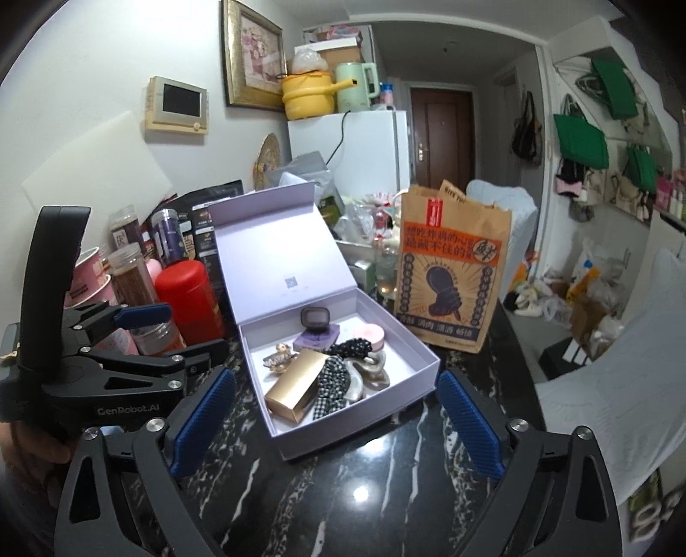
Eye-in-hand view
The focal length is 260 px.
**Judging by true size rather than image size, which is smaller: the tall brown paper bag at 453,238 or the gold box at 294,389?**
the gold box

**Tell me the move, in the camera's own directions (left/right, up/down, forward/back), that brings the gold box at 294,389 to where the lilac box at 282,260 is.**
4.8 centimeters to the left, 18.1 centimeters up, 16.5 centimeters forward

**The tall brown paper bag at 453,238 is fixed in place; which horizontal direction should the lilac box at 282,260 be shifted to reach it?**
right

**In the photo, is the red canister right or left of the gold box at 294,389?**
left

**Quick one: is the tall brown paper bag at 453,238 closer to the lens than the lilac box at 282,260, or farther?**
closer

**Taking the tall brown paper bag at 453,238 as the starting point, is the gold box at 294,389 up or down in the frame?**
down

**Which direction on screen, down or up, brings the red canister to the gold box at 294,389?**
down

